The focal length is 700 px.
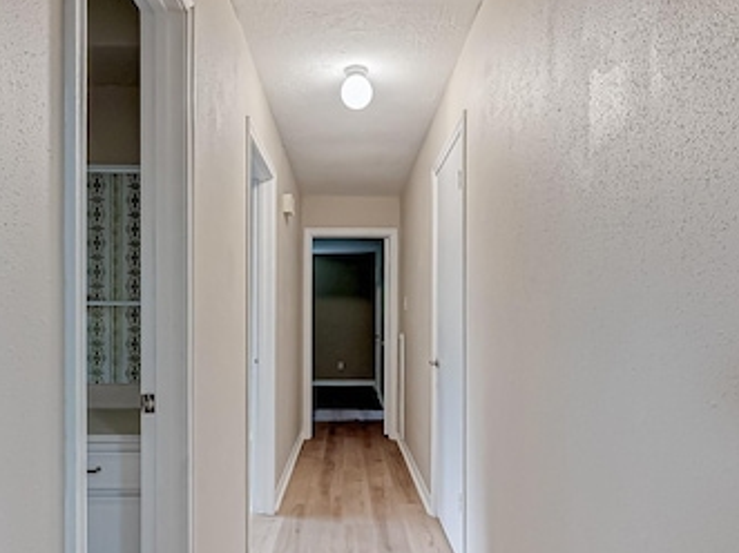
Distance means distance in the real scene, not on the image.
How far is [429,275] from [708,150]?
124 inches

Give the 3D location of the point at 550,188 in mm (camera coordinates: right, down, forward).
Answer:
(438, -210, 1729)

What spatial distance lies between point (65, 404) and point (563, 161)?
3.84 ft

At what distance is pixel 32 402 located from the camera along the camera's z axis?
97 cm

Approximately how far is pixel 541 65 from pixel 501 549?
145 centimetres

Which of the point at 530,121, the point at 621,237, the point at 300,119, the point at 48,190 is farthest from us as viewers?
the point at 300,119

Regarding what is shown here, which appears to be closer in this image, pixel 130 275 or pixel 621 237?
pixel 621 237

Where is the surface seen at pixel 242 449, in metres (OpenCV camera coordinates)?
(-0.50, 0.68, 2.69)

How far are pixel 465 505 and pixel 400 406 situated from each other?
3.32 m

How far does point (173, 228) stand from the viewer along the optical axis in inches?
72.8

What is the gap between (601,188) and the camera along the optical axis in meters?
1.39

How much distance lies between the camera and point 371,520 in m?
3.83

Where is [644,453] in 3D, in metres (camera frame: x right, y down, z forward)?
(0.46, 0.30, 1.18)

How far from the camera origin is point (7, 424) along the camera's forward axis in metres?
0.89

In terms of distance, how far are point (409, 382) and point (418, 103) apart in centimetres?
248

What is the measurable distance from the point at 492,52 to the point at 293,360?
11.0 feet

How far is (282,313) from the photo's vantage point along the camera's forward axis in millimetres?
4516

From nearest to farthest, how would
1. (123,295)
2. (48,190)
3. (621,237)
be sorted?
(48,190) → (621,237) → (123,295)

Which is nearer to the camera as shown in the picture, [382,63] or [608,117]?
[608,117]

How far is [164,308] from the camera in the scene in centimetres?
183

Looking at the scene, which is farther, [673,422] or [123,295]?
[123,295]

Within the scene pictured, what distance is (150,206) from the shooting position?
1.85 metres

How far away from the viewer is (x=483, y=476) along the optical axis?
98.0 inches
